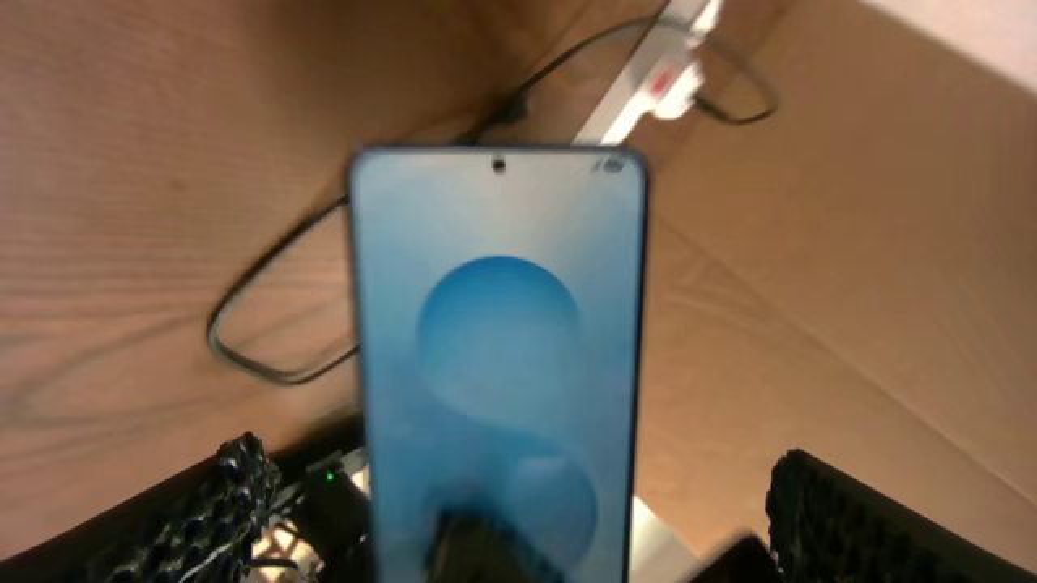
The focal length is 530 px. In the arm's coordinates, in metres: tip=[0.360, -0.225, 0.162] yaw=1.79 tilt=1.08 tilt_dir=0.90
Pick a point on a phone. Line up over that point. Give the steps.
Phone: pixel (498, 232)
Spot straight below the gripper: (12, 12)
Error right in the picture ≈ 0.039 m
Error up in the picture ≈ -0.011 m
Picture right, in the arm's axes = (cos(yaw), sin(yaw)) = (cos(1.79), sin(1.79)) = (-0.217, 0.976)
Picture up, in the arm's axes = (-sin(yaw), cos(yaw)) = (-0.976, -0.217)
Move = error right × picture right + error up × picture up = 0.039 × (-0.217, 0.976) + (-0.011) × (-0.976, -0.217) = (0.002, 0.040) m
Goal = tip + move = (0.360, -0.225) + (0.002, 0.040) = (0.362, -0.185) m
Length of the move = √(0.002² + 0.040²) = 0.040 m
Lined up before the move (within 0.02 m)? 0.040 ≥ 0.02, so no
